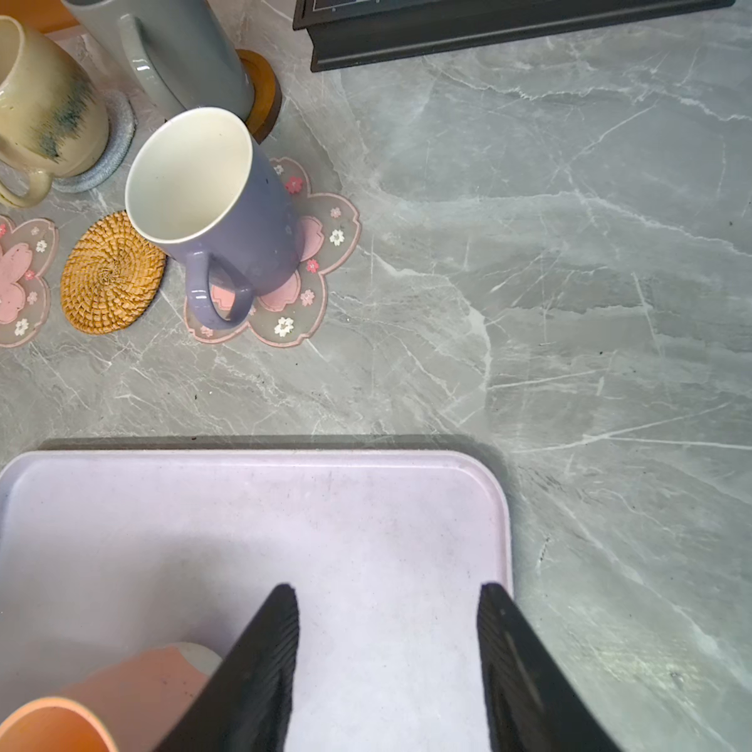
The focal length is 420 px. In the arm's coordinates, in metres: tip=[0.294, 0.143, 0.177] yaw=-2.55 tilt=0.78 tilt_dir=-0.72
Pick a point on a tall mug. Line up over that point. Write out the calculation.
Tall mug: at (165, 37)
Going straight down, the gripper lands at: (459, 542)
Gap right in the picture ≈ -0.176 m
Gap up in the picture ≈ 0.296 m
Picture right, in the arm's axes = (cos(yaw), sin(yaw)) = (cos(-2.55), sin(-2.55)) = (-0.830, -0.558)
Picture up, in the arm's axes = (-sin(yaw), cos(yaw)) = (0.558, -0.830)
Move = gap right · picture right + gap up · picture up = -0.176 · (-0.830, -0.558) + 0.296 · (0.558, -0.830) = (0.311, -0.147) m
Goal = tip + move = (0.294, 0.143) + (0.311, -0.147) = (0.605, -0.004) m
Length of the move = √(0.311² + (-0.147)²) = 0.344 m
Lined up before moving (within 0.02 m)? 0.344 ≥ 0.02, so no
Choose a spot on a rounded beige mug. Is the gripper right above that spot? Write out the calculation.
Rounded beige mug: at (14, 89)
Going straight down, the gripper lands at: (459, 542)
Gap right in the picture ≈ -0.309 m
Gap up in the picture ≈ 0.292 m
Picture right, in the arm's axes = (cos(yaw), sin(yaw)) = (cos(-2.55), sin(-2.55)) = (-0.830, -0.558)
Picture up, in the arm's axes = (-sin(yaw), cos(yaw)) = (0.558, -0.830)
Move = gap right · picture right + gap up · picture up = -0.309 · (-0.830, -0.558) + 0.292 · (0.558, -0.830) = (0.419, -0.070) m
Goal = tip + move = (0.294, 0.143) + (0.419, -0.070) = (0.713, 0.073) m
Length of the move = √(0.419² + (-0.070)²) = 0.425 m
Lined up (within 0.02 m)? 0.425 ≥ 0.02, so no
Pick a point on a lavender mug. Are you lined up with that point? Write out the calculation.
Lavender mug: at (207, 197)
Going straight down, the gripper lands at: (459, 542)
Gap right in the picture ≈ -0.167 m
Gap up in the picture ≈ 0.214 m
Picture right, in the arm's axes = (cos(yaw), sin(yaw)) = (cos(-2.55), sin(-2.55)) = (-0.830, -0.558)
Picture up, in the arm's axes = (-sin(yaw), cos(yaw)) = (0.558, -0.830)
Move = gap right · picture right + gap up · picture up = -0.167 · (-0.830, -0.558) + 0.214 · (0.558, -0.830) = (0.258, -0.084) m
Goal = tip + move = (0.294, 0.143) + (0.258, -0.084) = (0.552, 0.059) m
Length of the move = √(0.258² + (-0.084)²) = 0.271 m
Lined up (within 0.02 m)? 0.271 ≥ 0.02, so no
